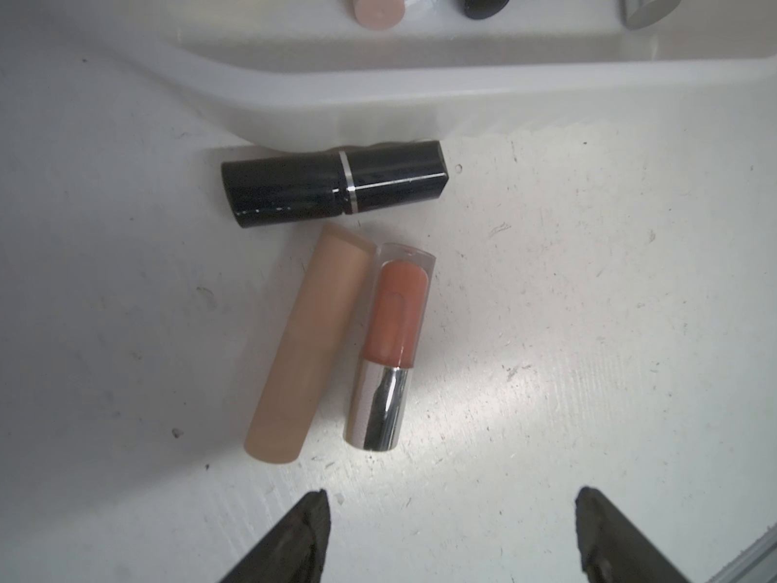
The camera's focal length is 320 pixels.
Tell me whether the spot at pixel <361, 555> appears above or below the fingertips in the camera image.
Below.

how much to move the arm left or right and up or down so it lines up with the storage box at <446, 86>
Right 2 mm, then up 99 mm.

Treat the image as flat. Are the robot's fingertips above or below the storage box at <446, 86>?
Below.

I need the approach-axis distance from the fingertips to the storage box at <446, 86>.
37 mm.

